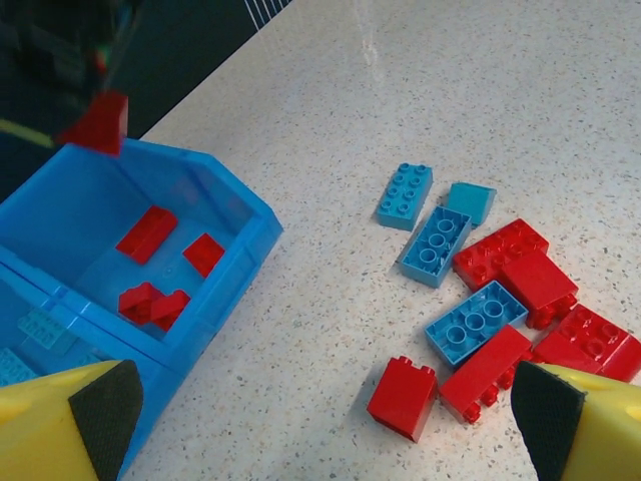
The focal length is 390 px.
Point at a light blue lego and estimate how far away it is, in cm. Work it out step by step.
Location: (426, 265)
Opposite edges: (416, 280), (454, 212)
Size in the image = √((454 − 416)² + (280 − 212)²) = 78 px
Real size ≈ 6.7 cm
Distance from the camera = focal length × real size / size in the image = 390 × 6.7 / 78 = 33.5 cm
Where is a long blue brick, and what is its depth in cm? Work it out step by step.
Location: (408, 187)
Opposite edges: (391, 227), (417, 165)
Size in the image = √((417 − 391)² + (227 − 165)²) = 67 px
Real size ≈ 6.4 cm
Distance from the camera = focal length × real size / size in the image = 390 × 6.4 / 67 = 37.3 cm
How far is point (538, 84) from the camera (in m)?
0.416
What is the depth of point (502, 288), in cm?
27.3
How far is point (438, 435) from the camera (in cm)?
25.4
